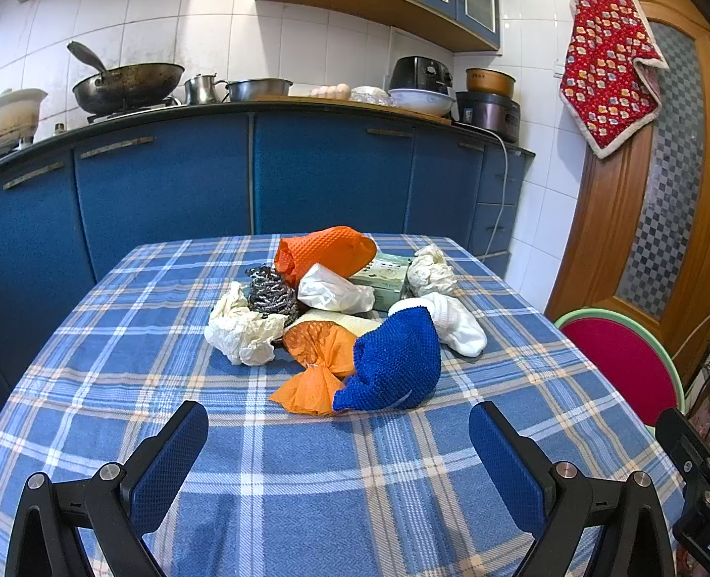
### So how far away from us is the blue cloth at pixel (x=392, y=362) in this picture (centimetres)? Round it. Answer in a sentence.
The estimated depth of the blue cloth at pixel (x=392, y=362) from the camera is 17 cm.

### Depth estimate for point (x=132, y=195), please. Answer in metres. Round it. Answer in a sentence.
From where the picture was taken, point (x=132, y=195) is about 0.47 m away.

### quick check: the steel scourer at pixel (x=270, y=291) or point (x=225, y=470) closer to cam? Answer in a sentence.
Checking the steel scourer at pixel (x=270, y=291) against point (x=225, y=470), the one with less depth is point (x=225, y=470).

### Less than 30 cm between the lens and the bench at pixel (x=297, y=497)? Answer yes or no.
Yes.

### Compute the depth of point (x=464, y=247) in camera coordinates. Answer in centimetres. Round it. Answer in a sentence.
Point (x=464, y=247) sits 117 cm from the camera.

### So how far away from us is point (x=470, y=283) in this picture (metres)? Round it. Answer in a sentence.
In this image, the depth of point (x=470, y=283) is roughly 0.38 m.

